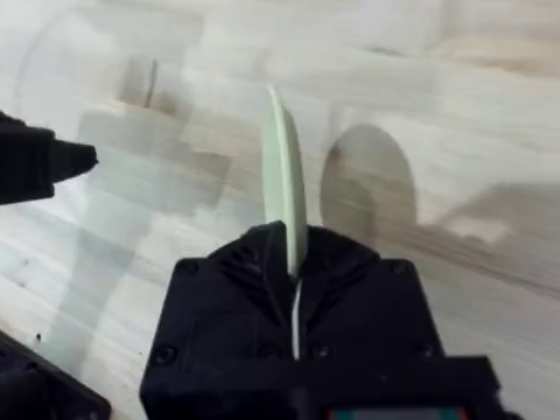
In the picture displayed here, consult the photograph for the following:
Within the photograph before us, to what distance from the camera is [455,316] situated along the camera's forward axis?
0.991 ft

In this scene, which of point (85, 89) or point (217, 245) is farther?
point (85, 89)

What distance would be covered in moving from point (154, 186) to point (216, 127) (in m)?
0.086

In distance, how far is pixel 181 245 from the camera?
39.9 centimetres

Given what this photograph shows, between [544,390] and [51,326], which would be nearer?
[544,390]

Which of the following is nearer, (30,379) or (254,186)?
(254,186)

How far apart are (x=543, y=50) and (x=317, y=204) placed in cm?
18.8

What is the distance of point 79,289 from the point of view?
45.2cm

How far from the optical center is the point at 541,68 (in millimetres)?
277

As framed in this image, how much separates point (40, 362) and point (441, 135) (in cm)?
45.8

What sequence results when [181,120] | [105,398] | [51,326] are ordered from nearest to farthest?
[181,120] → [105,398] → [51,326]

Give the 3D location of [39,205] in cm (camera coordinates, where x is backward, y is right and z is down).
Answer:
(-47.8, -26.6, -0.5)

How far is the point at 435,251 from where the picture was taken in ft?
1.008

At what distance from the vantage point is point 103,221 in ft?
1.438

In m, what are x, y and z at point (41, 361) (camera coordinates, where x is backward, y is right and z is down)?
(-0.466, -0.256, 0.162)

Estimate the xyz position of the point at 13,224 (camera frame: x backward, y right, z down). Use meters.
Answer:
(-0.495, -0.304, 0.017)

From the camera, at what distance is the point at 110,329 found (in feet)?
1.425

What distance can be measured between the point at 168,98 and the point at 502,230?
1.004ft

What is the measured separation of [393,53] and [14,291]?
47.4 centimetres

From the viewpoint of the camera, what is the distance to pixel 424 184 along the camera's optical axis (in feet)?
1.016

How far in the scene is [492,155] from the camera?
11.43 inches

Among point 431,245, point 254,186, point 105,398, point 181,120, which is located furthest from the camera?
point 105,398

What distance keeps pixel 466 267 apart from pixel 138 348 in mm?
309
